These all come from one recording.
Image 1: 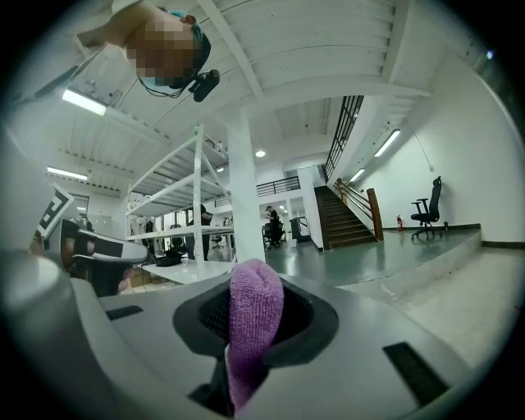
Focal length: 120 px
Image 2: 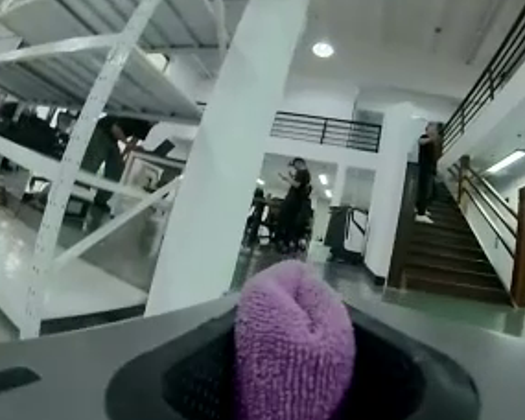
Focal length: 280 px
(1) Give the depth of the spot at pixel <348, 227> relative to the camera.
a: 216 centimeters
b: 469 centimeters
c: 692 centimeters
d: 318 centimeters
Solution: b
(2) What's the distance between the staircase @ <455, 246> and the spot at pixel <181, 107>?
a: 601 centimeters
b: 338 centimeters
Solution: b
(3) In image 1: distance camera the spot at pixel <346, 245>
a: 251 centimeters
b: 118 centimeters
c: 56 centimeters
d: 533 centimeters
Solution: a
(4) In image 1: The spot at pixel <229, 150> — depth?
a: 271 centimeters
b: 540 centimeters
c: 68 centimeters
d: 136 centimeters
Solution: d
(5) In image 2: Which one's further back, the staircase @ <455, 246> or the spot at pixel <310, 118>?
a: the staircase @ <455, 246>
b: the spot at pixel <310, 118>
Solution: b
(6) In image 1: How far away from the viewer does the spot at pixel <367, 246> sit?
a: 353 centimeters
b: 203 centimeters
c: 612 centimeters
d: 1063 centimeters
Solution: b
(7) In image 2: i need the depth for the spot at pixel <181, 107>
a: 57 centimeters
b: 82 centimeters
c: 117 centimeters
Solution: c
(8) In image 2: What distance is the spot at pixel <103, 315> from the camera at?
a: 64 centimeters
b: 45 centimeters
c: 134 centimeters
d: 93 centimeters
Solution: d
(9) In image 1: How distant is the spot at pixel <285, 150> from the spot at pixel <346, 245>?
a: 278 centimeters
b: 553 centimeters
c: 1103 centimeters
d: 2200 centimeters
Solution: b
